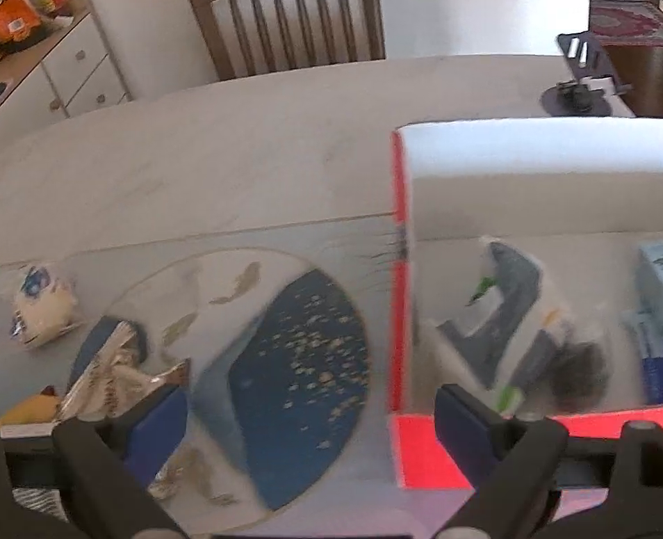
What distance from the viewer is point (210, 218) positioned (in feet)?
1.603

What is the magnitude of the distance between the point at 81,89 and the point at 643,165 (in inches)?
47.90

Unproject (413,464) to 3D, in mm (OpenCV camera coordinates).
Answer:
(43, 101, 255)

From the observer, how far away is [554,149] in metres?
0.341

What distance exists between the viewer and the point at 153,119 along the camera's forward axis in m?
0.650

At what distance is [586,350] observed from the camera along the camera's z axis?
29.9cm

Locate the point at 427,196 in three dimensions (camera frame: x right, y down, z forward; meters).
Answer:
(0.072, -0.055, 0.383)

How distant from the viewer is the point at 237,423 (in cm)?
34.0

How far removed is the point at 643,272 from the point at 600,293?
38 mm

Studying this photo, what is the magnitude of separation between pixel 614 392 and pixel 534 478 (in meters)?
0.282

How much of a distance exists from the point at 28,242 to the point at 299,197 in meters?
0.324

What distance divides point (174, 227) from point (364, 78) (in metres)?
0.306

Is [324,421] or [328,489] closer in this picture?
[328,489]

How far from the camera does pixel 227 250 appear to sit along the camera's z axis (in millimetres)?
455

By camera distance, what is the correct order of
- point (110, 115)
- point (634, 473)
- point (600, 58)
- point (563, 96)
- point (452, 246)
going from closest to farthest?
point (634, 473) < point (452, 246) < point (600, 58) < point (563, 96) < point (110, 115)

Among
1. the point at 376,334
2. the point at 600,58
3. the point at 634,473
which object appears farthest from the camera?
the point at 600,58

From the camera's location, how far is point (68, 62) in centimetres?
105.9

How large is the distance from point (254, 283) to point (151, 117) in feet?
1.214

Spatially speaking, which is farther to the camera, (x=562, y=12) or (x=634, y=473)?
(x=562, y=12)

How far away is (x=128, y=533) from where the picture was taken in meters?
0.055

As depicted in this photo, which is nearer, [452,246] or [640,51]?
[452,246]

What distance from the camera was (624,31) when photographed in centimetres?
216.1

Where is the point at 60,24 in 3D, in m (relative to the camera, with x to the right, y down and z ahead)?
(-0.663, -0.607, 1.047)
